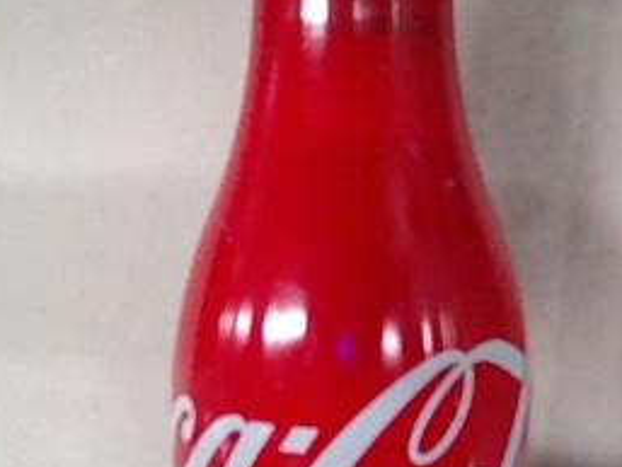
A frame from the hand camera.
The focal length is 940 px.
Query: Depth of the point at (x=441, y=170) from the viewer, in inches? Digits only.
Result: 4.6
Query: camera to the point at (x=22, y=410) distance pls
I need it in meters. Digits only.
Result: 0.194
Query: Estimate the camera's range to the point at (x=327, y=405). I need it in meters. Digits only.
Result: 0.110
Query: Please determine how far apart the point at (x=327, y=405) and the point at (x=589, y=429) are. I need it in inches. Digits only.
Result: 3.0
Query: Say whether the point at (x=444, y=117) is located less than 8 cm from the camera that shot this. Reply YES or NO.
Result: NO
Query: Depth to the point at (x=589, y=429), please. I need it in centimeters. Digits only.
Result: 16.8
